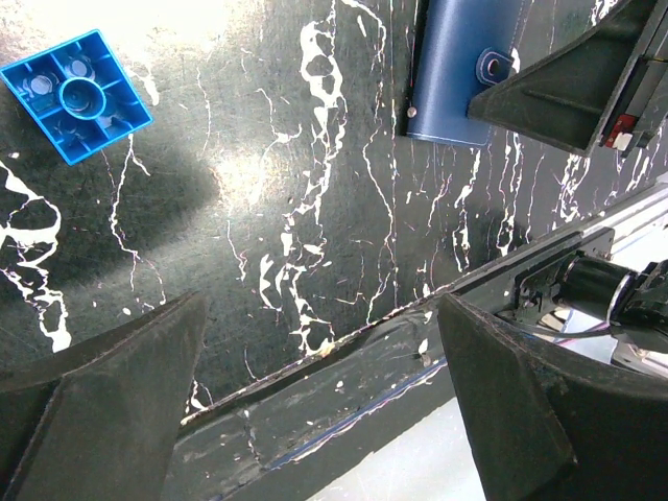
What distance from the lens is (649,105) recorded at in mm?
209

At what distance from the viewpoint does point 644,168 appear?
51.4 centimetres

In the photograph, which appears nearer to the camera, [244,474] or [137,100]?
[137,100]

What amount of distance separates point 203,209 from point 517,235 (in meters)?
0.305

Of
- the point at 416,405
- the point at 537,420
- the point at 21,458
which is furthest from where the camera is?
the point at 416,405

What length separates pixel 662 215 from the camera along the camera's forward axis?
1.975ft

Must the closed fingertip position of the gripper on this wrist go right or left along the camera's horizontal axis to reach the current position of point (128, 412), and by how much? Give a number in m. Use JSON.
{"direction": "left", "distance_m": 0.043}

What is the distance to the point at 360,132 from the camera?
0.249 meters

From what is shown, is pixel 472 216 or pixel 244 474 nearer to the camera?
pixel 244 474

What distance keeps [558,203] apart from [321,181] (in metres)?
0.296

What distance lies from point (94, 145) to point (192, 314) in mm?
67

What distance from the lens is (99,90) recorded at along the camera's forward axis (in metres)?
0.133

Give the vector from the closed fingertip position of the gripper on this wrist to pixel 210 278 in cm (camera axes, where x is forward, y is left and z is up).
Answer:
(7.5, 6.2, 0.5)

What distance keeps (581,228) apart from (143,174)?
468 mm

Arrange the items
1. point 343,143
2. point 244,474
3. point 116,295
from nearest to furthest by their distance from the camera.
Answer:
point 116,295, point 343,143, point 244,474

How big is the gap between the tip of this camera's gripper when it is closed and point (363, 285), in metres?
0.147

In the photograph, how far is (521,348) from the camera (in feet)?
0.304

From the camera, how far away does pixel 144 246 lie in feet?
0.652

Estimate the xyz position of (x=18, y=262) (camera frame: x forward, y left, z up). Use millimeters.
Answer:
(171, 131, -4)

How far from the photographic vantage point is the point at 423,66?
253 mm

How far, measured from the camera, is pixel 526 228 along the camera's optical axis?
15.59 inches

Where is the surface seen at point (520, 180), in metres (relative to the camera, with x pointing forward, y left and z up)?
(0.364, -0.174, 0.066)

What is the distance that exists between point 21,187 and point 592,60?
0.283 metres

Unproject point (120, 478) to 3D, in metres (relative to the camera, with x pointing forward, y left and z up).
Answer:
(0.089, 0.046, -0.050)

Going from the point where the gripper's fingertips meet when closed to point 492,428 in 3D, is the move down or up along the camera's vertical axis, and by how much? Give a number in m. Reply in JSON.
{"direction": "down", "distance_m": 0.026}

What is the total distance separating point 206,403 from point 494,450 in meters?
0.191

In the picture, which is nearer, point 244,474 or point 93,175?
point 93,175
